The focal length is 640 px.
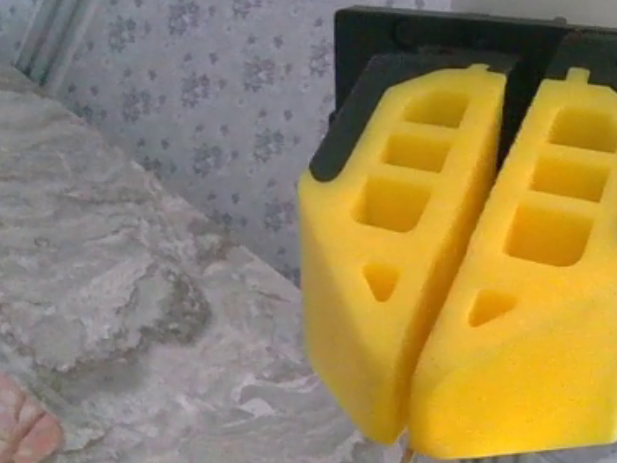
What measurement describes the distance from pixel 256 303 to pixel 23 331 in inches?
10.04

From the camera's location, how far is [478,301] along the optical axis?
0.259 feet

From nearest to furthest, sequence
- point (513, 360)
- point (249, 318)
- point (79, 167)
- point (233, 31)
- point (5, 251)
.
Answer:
point (513, 360), point (5, 251), point (249, 318), point (79, 167), point (233, 31)

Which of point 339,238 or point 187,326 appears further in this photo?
point 187,326

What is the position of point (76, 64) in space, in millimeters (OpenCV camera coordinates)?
(-297, -214, 882)

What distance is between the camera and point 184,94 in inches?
33.13

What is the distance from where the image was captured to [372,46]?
0.458 ft

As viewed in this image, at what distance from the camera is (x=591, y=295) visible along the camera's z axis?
0.07 meters

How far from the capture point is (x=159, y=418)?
48.7 centimetres

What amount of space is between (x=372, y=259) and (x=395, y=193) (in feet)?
0.05

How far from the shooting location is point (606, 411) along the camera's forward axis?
0.08m

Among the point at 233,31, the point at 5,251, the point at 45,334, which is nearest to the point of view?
the point at 45,334

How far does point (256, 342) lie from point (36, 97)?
0.41m

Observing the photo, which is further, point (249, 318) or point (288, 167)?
point (288, 167)

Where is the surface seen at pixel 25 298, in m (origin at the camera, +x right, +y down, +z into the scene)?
(-0.215, 0.052, 0.516)

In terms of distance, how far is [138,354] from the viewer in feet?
1.75

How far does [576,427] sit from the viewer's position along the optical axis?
0.08 metres

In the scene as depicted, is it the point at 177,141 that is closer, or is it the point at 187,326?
the point at 187,326

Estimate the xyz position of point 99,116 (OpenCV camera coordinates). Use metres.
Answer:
(-0.272, -0.149, 0.888)

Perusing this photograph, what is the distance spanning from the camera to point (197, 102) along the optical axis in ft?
2.75

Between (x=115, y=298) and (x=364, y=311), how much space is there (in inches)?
20.65

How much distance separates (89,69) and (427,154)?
0.85 m
